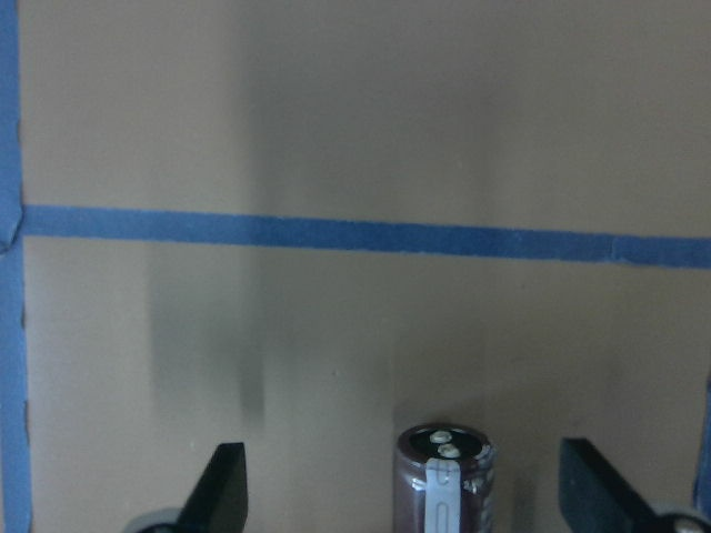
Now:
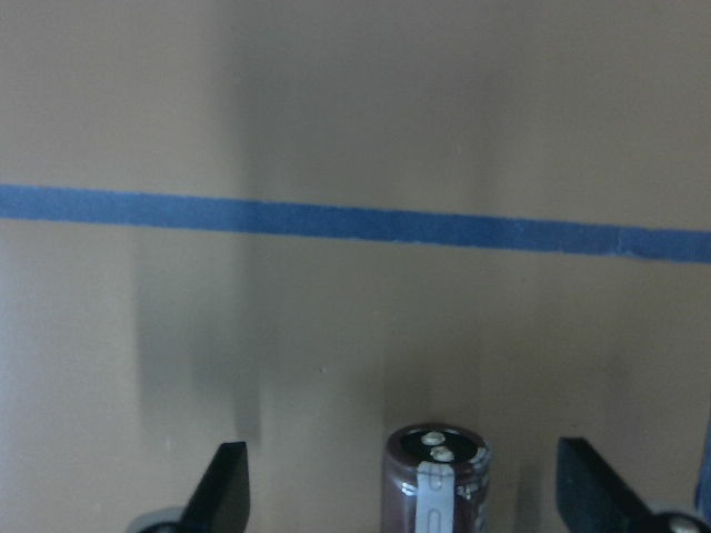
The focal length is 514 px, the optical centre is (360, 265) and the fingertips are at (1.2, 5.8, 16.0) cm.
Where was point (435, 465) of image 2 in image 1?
[442, 461]
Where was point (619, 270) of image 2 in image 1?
[613, 276]
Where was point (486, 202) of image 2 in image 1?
[486, 214]
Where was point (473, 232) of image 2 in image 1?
[475, 243]
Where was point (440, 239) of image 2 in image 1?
[443, 249]
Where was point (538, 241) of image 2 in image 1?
[536, 250]
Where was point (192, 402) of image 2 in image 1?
[214, 405]
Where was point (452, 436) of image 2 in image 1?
[459, 435]
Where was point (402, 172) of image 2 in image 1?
[407, 187]
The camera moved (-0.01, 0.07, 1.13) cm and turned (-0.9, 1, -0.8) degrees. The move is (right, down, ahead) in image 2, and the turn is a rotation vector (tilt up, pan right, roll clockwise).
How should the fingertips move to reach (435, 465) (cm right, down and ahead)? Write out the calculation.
Match in image 1: (442, 461)
Lens distortion: small
Corrected for the turn = (442, 461) rotated by (0.9, -1, 0.8) degrees = (430, 452)
Disparity in y = 452 − 465 = -13 px
Pixels from centre = 452 − 265 = 187 px
Depth = (focal length × move down − pixels from centre × move ahead) ÷ disparity = (514 × 0.07 − 187 × 1.13) ÷ (-13) = (35.98 − 211.31) ÷ (-13) = -175.33 ÷ (-13) = 13.5 cm
Right of the camera = (x − centre x) × depth ÷ focal length = (435 − 360) × 13.5 ÷ 514 = 2.0 cm
Down from the camera = (y − centre y) × depth ÷ focal length = (465 − 265) × 13.5 ÷ 514 = 5.3 cm
From the fingertips = (right, down, depth) − fingertips = (2.0, 5.3, 13.5) − (1.2, 5.8, 16.0) = (0.8, -0.5, -2.5) cm
Would closing now pinch that exact spot? yes
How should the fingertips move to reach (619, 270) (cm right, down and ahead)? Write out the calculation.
Match in image 1: (613, 276)
Lens distortion: small
Corrected for the turn = (613, 276) rotated by (0.9, -1, 0.8) degrees = (602, 271)
Disparity in x = 602 − 619 = -17 px
Pixels from centre = 602 − 360 = 242 px
Depth = (focal length × move right − pixels from centre × move ahead) ÷ disparity = (514 × (-0.01) − 242 × 1.13) ÷ (-17) = (-5.14 − 273.46) ÷ (-17) = -278.6 ÷ (-17) = 16.4 cm
Right of the camera = (x − centre x) × depth ÷ focal length = (619 − 360) × 16.4 ÷ 514 = 8.3 cm
Down from the camera = (y − centre y) × depth ÷ focal length = (270 − 265) × 16.4 ÷ 514 = 0.2 cm
From the fingertips = (right, down, depth) − fingertips = (8.3, 0.2, 16.4) − (1.2, 5.8, 16.0) = (7.1, -5.6, 0.4) cm
Would closing now pinch that exact spot? no
